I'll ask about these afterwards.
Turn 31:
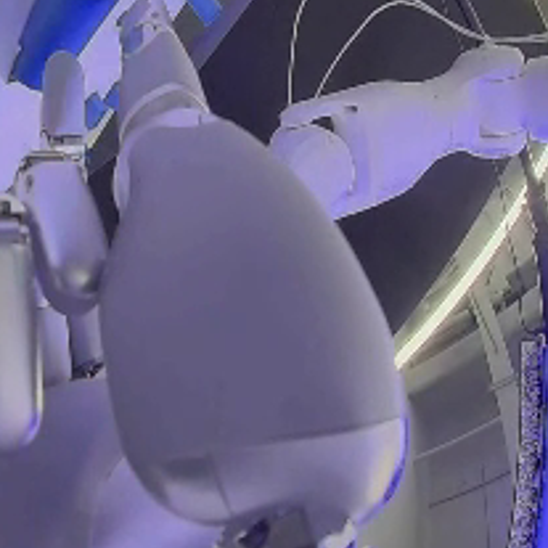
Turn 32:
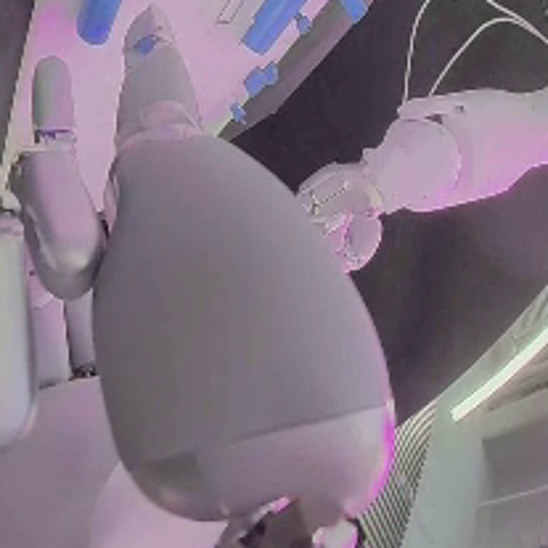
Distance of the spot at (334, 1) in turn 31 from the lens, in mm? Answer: 659 mm from the camera.
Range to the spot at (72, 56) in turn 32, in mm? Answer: Maybe 123 mm.
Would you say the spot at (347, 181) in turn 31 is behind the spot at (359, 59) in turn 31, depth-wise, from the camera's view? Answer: Nope.
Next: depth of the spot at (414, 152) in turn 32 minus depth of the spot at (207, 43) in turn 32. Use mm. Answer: Around 198 mm deeper.
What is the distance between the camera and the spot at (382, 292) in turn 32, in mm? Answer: It's roughly 1239 mm from the lens.
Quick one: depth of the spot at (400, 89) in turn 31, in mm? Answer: Roughly 416 mm.
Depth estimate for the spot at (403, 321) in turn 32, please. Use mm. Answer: Close to 1265 mm.
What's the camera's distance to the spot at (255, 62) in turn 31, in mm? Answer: Roughly 734 mm.
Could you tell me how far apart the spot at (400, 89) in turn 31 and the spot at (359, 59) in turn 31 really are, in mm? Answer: About 357 mm.
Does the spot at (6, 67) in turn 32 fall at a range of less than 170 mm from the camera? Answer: Yep.
